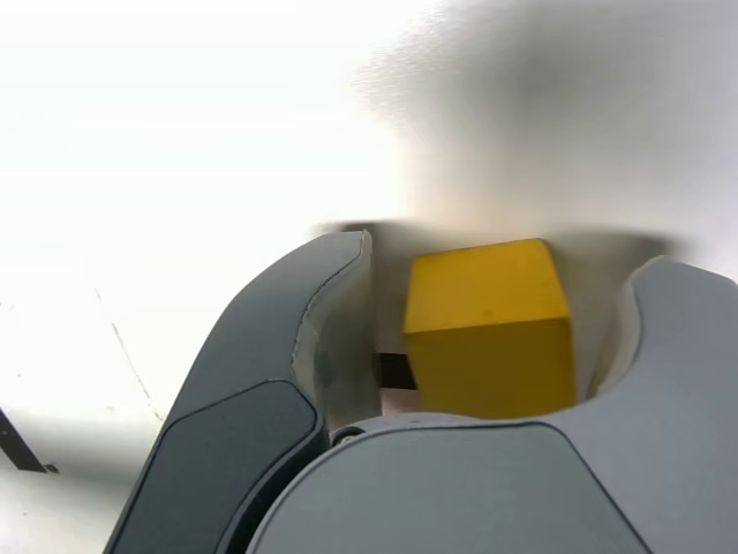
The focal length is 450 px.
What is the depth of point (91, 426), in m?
0.23
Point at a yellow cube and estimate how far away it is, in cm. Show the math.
Position in the image: (489, 329)
Edges: (406, 344), (570, 322)
Size in pixels = √((570 − 406)² + (344 − 322)²) = 165 px
Physical size ≈ 3.9 cm
Distance = focal length × physical size ÷ size in pixels = 450 × 3.9 ÷ 165 = 10.6 cm
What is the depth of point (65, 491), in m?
0.27
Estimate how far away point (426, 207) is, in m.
0.14
